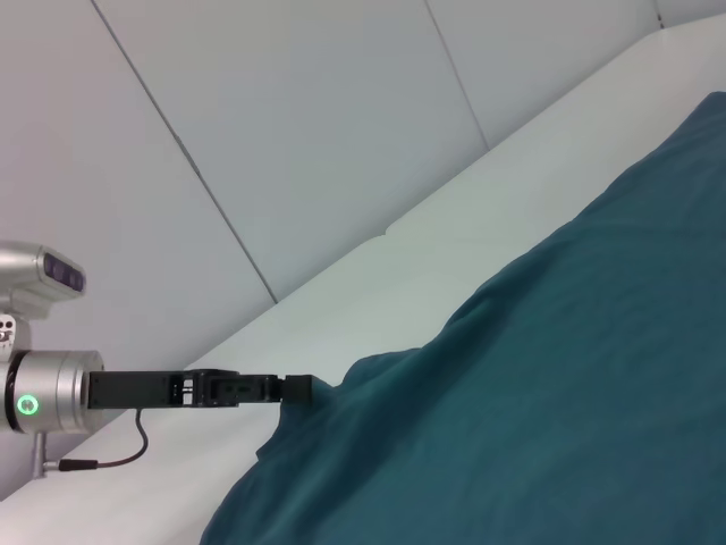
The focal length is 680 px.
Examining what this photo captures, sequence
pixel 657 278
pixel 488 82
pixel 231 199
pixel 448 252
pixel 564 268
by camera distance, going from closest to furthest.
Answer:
pixel 657 278 → pixel 564 268 → pixel 448 252 → pixel 231 199 → pixel 488 82

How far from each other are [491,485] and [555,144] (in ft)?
1.890

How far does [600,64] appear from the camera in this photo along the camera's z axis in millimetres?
1062

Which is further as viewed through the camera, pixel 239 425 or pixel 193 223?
pixel 193 223

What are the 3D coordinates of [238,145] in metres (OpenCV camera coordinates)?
(-0.155, -0.154, 0.819)

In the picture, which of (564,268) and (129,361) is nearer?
(564,268)

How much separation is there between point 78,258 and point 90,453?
8.12 inches

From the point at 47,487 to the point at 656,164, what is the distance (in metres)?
0.660

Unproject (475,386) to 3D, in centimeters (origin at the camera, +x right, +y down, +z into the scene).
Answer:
(6.8, 7.1, 43.8)

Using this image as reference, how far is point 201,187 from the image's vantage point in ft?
2.649

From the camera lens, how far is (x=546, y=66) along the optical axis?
1.015m

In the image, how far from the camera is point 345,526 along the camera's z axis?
0.393 meters

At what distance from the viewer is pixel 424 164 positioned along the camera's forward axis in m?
0.944

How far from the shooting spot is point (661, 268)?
1.564 feet

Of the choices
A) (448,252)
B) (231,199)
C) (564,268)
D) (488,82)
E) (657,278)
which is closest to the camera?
(657,278)

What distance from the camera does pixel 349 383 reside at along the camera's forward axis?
1.785ft

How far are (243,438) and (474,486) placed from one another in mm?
262

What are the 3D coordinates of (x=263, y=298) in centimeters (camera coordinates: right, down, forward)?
(-13.3, 2.8, 86.5)

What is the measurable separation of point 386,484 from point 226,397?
13.3 cm

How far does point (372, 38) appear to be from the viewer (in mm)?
875

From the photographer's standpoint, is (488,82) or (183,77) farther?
(488,82)

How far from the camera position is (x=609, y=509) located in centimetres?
31.9

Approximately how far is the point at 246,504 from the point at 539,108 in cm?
77.0
